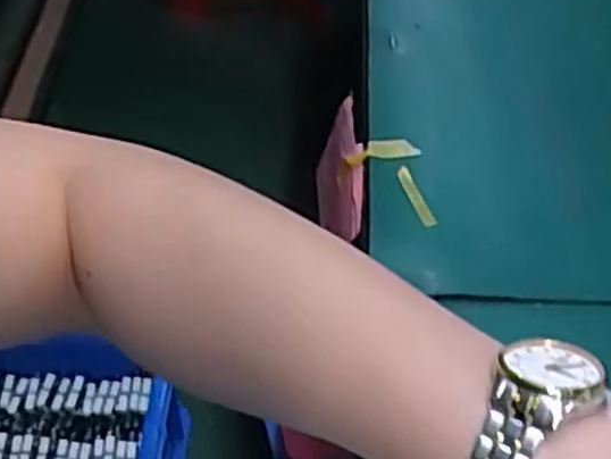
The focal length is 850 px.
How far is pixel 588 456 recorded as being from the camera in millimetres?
218

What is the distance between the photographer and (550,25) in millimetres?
610

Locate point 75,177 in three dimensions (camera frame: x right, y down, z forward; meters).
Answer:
(-0.073, -0.016, 0.284)

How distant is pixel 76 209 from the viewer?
0.28m

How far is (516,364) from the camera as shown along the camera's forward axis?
0.23m

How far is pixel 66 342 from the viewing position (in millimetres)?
1091

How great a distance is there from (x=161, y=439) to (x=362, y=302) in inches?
30.71

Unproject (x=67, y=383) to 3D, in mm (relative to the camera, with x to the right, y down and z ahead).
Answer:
(-305, 201, 1113)

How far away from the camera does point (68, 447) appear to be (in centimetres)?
104.5

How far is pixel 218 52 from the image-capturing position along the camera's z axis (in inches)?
65.39

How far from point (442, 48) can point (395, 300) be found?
29.1 cm

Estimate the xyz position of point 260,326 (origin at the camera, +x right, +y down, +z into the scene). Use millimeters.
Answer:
(-15, 33, 283)

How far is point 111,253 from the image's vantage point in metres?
0.28

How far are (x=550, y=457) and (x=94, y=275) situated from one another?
0.522 feet

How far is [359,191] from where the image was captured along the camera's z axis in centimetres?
43.6

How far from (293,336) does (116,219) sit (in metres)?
0.07

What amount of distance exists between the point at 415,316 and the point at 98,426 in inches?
35.34
